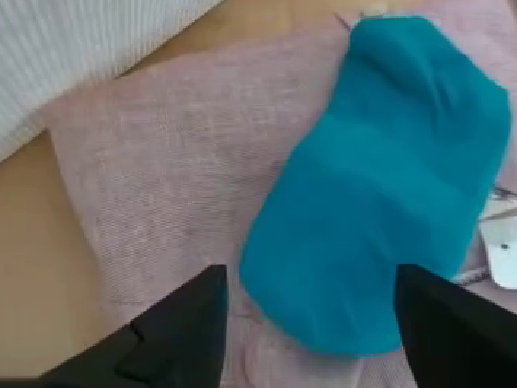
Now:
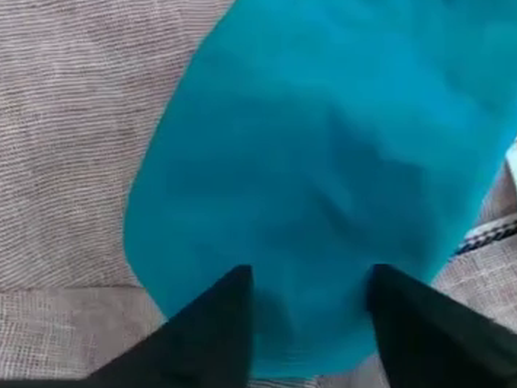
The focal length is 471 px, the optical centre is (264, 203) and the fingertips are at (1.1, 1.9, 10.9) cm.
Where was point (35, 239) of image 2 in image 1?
[184, 273]
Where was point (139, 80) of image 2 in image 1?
[243, 180]
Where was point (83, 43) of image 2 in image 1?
[211, 158]
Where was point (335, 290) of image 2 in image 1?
[376, 303]
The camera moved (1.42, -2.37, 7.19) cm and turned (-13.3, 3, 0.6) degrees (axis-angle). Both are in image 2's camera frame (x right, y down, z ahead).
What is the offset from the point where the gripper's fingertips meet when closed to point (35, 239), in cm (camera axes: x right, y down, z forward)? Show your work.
Match in image 1: (184, 273)
Lens distortion: small
With the camera's turn undone = (184, 273) rotated by (13.3, -3, -0.6) degrees = (159, 164)
Shift in x = 159 - 35 = 124 px
Pixels from centre = 159 - 264 = -105 px
Depth = (focal length × move right - pixels from centre × move ahead) / shift = (471 × 1.42 - (-105) × 7.19) / 124 = (668.82 - (-754.95)) / 124 = 1423.77 / 124 = 11.5 cm
Right of the camera = (x - centre x) × depth / focal length = (35 - 264) × 11.5 / 471 = -5.6 cm
Down from the camera = (y - centre y) × depth / focal length = (239 - 203) × 11.5 / 471 = 0.9 cm
From the fingertips = (right, down, depth) - fingertips = (-5.6, 0.9, 11.5) - (1.1, 1.9, 10.9) = (-6.7, -1.0, 0.6) cm
Between the fingers? no
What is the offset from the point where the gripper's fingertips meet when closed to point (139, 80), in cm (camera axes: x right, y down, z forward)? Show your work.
Match in image 1: (243, 180)
Lens distortion: small
With the camera's turn undone = (243, 180) rotated by (13.3, -3, -0.6) degrees = (216, 67)
Shift in x = 216 - 139 = 77 px
Pixels from centre = 216 - 264 = -48 px
Depth = (focal length × move right - pixels from centre × move ahead) / shift = (471 × 1.42 - (-48) × 7.19) / 77 = (668.82 - (-345.12)) / 77 = 1013.94 / 77 = 13.2 cm
Right of the camera = (x - centre x) × depth / focal length = (139 - 264) × 13.2 / 471 = -3.5 cm
Down from the camera = (y - centre y) × depth / focal length = (80 - 203) × 13.2 / 471 = -3.4 cm
From the fingertips = (right, down, depth) - fingertips = (-3.5, -3.4, 13.2) - (1.1, 1.9, 10.9) = (-4.6, -5.3, 2.3) cm
Between the fingers? no
